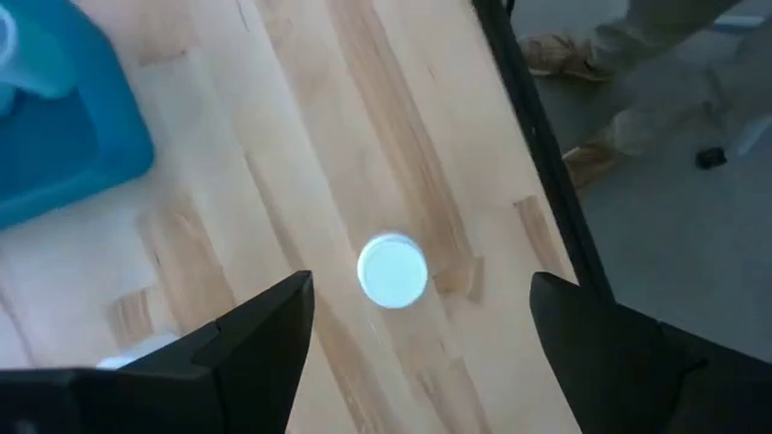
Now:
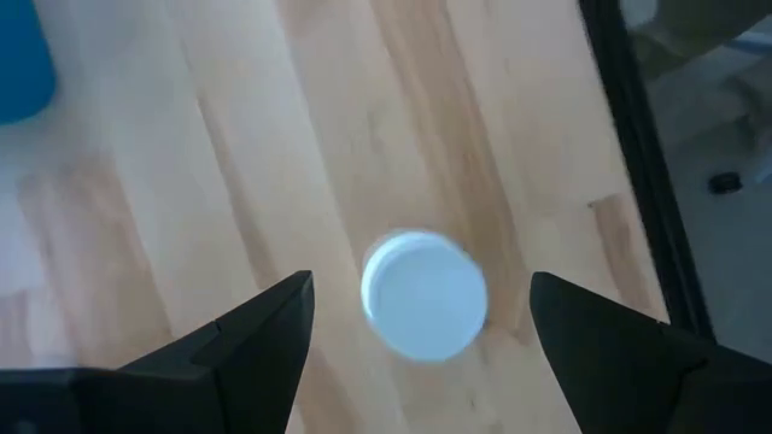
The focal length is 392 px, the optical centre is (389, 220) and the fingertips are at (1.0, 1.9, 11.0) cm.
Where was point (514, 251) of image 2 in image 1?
[463, 239]
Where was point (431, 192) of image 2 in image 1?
[402, 204]
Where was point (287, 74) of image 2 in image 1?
[300, 130]
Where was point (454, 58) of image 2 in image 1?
[412, 110]
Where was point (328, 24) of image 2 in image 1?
[325, 94]
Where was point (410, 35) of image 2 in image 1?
[381, 97]
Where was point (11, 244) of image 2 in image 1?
[134, 259]
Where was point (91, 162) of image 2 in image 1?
[179, 201]
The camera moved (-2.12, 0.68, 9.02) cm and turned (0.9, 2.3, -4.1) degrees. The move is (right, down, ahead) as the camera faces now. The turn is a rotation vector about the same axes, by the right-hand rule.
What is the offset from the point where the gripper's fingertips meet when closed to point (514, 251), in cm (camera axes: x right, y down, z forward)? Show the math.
In image 1: (463, 239)
Lens distortion: small
Corrected for the turn = (463, 239) rotated by (-0.9, -2.3, 4.1) degrees = (445, 250)
Shift in x = 445 - 514 = -69 px
Pixels from centre = 445 - 389 = 56 px
Depth = (focal length · move right - pixels from centre · move ahead) / shift = (392 · (-2.12) - 56 · 9.02) / (-69) = (-831.04 - 505.12) / (-69) = -1336.16 / (-69) = 19.4 cm
Right of the camera = (x - centre x) · depth / focal length = (514 - 389) · 19.4 / 392 = 6.2 cm
Down from the camera = (y - centre y) · depth / focal length = (251 - 220) · 19.4 / 392 = 1.5 cm
From the fingertips = (right, down, depth) - fingertips = (6.2, 1.5, 19.4) - (1.0, 1.9, 11.0) = (5.2, -0.4, 8.4) cm
Would the fingertips close on that exact spot? no
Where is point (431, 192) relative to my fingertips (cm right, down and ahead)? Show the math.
In image 1: (402, 204)
Lens distortion: small
Corrected for the turn = (402, 204) rotated by (-0.9, -2.3, 4.1) degrees = (387, 211)
Shift in x = 387 - 431 = -44 px
Pixels from centre = 387 - 389 = -2 px
Depth = (focal length · move right - pixels from centre · move ahead) / shift = (392 · (-2.12) - (-2) · 9.02) / (-44) = (-831.04 - (-18.04)) / (-44) = -813 / (-44) = 18.5 cm
Right of the camera = (x - centre x) · depth / focal length = (431 - 389) · 18.5 / 392 = 2.0 cm
Down from the camera = (y - centre y) · depth / focal length = (192 - 220) · 18.5 / 392 = -1.3 cm
From the fingertips = (right, down, depth) - fingertips = (2.0, -1.3, 18.5) - (1.0, 1.9, 11.0) = (1.0, -3.2, 7.5) cm
Would the fingertips close on that exact spot? no
